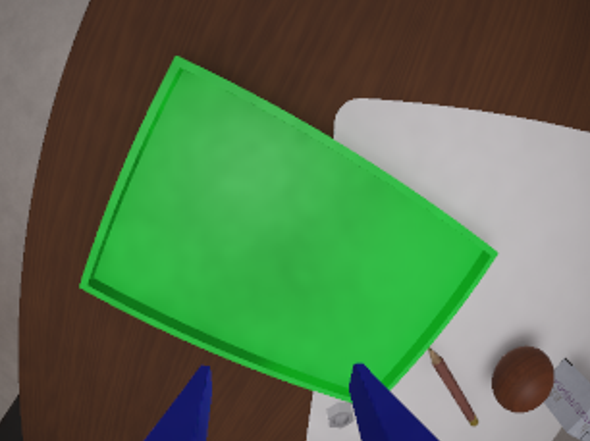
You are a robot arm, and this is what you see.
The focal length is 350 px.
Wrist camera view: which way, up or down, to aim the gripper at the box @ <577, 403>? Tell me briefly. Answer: In the picture, down.
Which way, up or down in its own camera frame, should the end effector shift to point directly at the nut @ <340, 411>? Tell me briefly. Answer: Down, in the image.
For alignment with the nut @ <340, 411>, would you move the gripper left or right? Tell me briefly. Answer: The nut @ <340, 411>? right.
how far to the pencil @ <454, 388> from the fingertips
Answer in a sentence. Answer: I estimate 20.1 cm.
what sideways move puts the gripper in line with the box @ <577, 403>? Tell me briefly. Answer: Roughly 29.1 cm right for the box @ <577, 403>.
